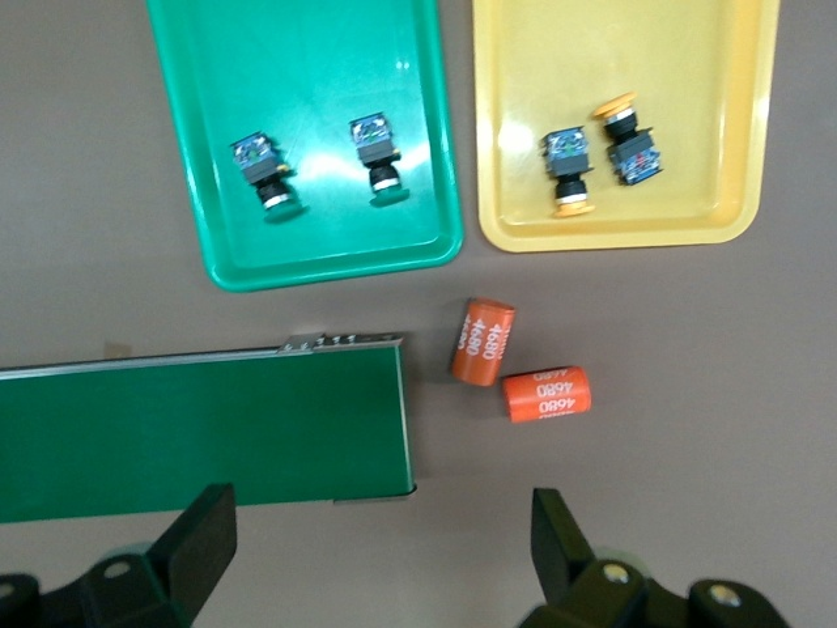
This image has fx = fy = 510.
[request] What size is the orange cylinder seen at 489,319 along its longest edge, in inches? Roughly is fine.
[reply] around 3in
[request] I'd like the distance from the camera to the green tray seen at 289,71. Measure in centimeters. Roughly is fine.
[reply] around 48cm
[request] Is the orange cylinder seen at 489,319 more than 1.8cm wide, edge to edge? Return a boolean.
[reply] true
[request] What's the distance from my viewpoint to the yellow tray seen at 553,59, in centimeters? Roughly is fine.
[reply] around 47cm
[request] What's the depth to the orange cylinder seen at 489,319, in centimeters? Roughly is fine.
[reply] around 49cm
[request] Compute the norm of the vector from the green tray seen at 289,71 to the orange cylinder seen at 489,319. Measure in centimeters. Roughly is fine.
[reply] around 30cm
